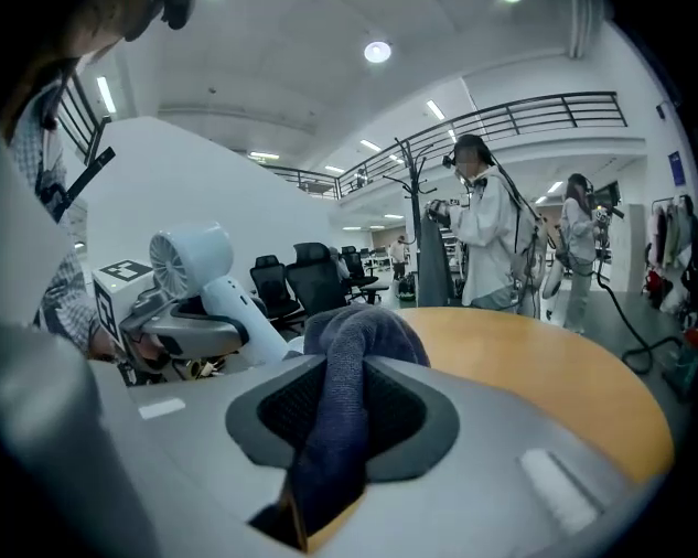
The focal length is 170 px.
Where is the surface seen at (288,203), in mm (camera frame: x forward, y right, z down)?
(2534, -1008, -1254)

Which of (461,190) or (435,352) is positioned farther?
(461,190)

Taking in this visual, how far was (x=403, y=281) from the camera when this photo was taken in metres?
2.71

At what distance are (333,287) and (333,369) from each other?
3.903 ft

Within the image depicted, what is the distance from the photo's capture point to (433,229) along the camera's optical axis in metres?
0.85

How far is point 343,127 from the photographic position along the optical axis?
3.82 metres

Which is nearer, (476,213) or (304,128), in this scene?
(476,213)

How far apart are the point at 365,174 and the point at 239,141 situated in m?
4.17

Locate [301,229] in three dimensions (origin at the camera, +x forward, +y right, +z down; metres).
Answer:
(2.731, -0.813, -0.841)

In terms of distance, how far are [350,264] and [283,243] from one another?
1253mm

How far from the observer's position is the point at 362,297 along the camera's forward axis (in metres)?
3.06

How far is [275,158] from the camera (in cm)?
491.7

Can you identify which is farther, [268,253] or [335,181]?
[335,181]

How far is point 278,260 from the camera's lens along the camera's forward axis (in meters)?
2.25

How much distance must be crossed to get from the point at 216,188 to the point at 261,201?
0.68 metres

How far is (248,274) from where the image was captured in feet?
6.84

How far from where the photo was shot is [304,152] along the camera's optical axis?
15.865 feet

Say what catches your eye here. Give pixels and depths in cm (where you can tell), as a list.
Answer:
- cloth (339,384): 8.9 cm
- coat stand (415,190): 91.4 cm
- fan (193,263)
